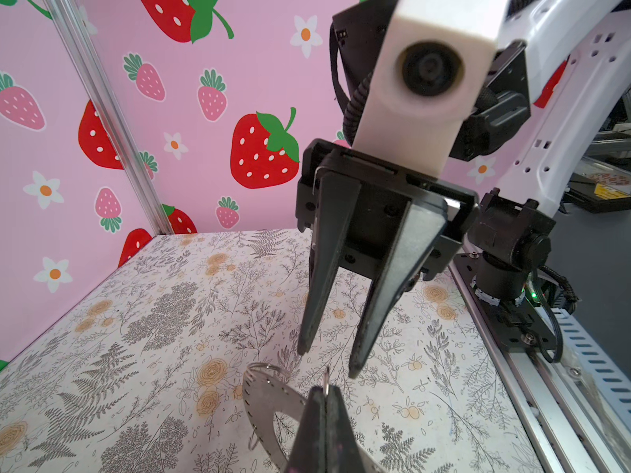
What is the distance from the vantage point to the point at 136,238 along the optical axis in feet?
2.35

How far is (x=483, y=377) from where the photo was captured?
0.31 m

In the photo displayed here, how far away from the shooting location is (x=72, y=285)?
554mm

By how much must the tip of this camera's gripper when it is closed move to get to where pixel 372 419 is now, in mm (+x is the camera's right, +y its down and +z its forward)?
(61, 136, 192)

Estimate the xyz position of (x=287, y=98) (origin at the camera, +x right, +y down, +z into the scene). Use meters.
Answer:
(-0.061, -0.282, 0.598)

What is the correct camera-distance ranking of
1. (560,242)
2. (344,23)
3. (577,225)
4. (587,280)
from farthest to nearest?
(577,225) → (560,242) → (587,280) → (344,23)

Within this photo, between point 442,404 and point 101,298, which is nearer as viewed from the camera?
point 442,404

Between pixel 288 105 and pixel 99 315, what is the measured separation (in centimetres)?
53.6

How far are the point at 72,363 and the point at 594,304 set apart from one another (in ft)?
2.57

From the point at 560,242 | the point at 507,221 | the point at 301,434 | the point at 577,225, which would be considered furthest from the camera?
the point at 577,225

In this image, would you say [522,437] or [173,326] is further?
[173,326]

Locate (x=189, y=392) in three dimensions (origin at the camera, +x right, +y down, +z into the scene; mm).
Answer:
(-162, 189, 341)

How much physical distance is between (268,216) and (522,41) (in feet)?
2.02

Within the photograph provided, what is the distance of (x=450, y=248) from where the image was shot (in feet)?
0.52

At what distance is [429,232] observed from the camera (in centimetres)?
12.4

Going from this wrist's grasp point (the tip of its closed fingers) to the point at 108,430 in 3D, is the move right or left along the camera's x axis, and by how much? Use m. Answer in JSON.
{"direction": "left", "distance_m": 0.248}

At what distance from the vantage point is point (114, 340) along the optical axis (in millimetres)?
436

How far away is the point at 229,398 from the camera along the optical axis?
0.33 meters

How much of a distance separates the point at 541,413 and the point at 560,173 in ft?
0.85

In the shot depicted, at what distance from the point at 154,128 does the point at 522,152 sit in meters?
0.75

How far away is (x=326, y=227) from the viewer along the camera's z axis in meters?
0.13

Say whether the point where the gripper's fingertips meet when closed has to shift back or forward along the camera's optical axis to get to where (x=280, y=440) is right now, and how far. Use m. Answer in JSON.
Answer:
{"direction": "forward", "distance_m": 0.189}

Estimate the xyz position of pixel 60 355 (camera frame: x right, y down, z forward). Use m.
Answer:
(-0.398, 0.175, 0.423)

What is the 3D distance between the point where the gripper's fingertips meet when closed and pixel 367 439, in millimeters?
235

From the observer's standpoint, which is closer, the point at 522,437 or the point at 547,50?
the point at 547,50

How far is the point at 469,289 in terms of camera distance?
1.371 feet

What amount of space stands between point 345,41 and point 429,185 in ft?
0.35
